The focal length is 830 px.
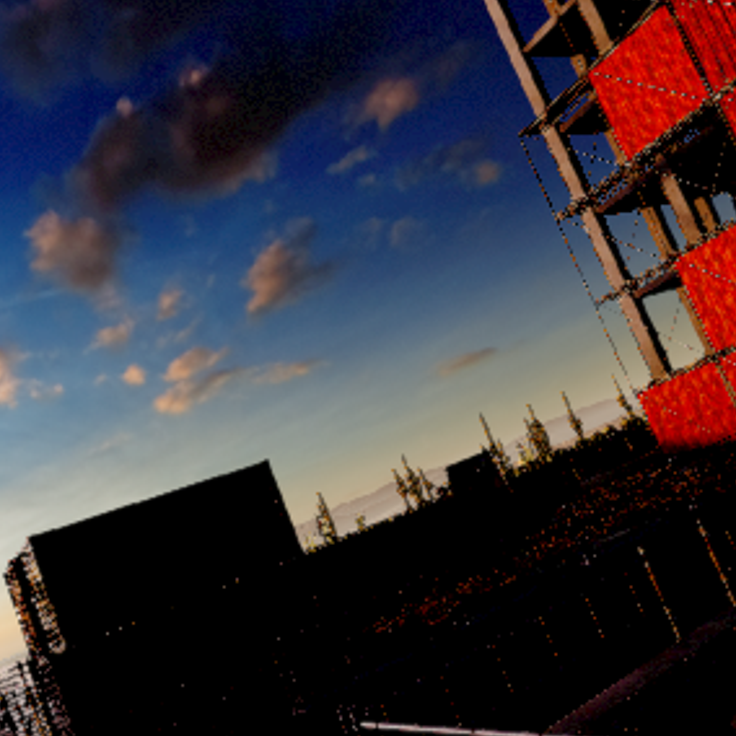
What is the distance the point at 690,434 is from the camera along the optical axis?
3268 cm

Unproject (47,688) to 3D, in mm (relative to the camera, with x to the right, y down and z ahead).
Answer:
(-6998, 7016, 17346)

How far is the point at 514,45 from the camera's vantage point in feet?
126

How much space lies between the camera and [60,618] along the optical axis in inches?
690

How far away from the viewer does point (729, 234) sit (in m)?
30.0

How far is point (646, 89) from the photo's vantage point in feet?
103

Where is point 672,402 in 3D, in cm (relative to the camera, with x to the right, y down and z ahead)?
(1196, 151, 3308)

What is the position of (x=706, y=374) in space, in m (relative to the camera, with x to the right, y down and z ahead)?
(12.68, 0.38, 31.70)

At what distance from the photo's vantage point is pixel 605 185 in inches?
1325

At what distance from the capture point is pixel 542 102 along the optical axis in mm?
37768

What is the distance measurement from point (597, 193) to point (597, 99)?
3.64 meters

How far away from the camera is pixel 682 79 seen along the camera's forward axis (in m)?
30.3

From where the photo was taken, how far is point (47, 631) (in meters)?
19.0
